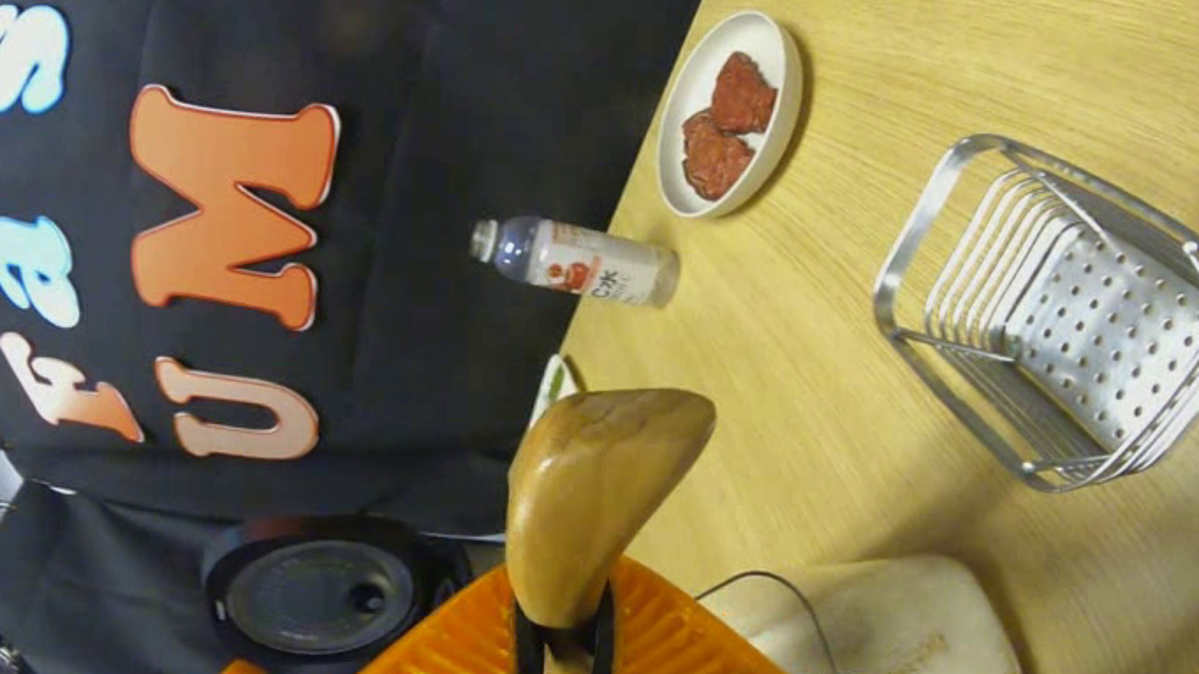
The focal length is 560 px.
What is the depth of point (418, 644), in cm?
8.9
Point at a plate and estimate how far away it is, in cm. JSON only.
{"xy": [752, 34], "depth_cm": 40.9}
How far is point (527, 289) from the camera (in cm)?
81.2
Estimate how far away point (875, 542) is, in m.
0.229
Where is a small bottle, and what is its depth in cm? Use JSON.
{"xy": [548, 254], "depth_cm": 47.4}
